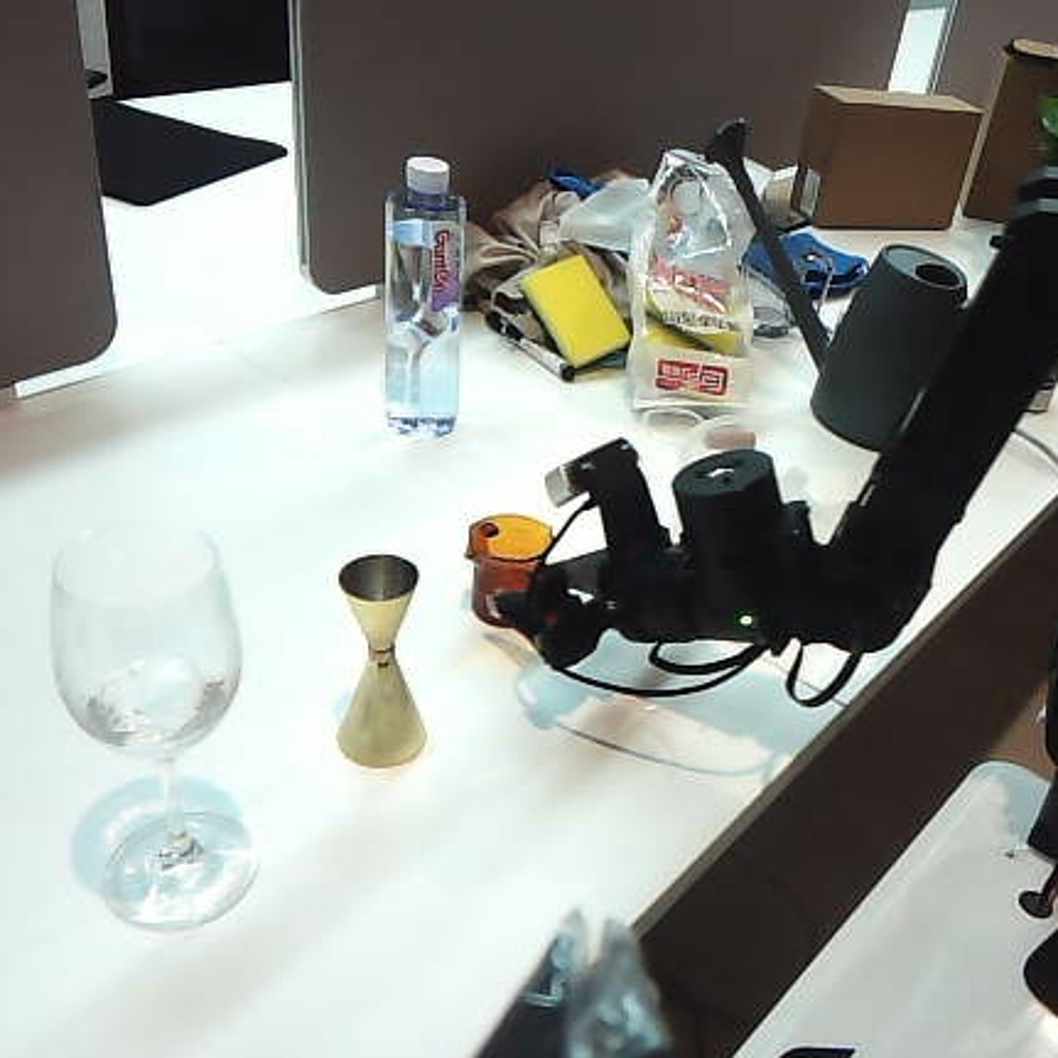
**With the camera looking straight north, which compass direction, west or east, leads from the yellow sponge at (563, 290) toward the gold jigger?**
west

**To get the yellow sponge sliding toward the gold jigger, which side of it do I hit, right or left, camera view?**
right

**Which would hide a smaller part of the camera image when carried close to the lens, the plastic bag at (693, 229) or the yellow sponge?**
the yellow sponge

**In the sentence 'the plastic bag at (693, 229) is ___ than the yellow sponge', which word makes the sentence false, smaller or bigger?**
smaller

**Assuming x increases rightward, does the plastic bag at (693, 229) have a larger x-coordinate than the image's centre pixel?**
yes

